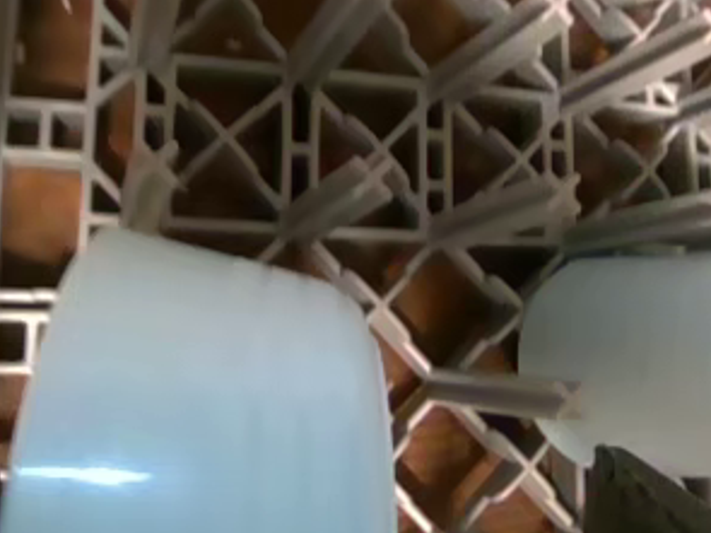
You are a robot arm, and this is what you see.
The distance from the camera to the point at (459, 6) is 30 cm.
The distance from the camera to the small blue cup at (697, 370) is 20 cm.
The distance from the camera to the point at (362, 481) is 9 cm.
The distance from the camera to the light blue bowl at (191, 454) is 8 cm.
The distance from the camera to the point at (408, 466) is 28 cm.
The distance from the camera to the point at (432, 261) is 28 cm.
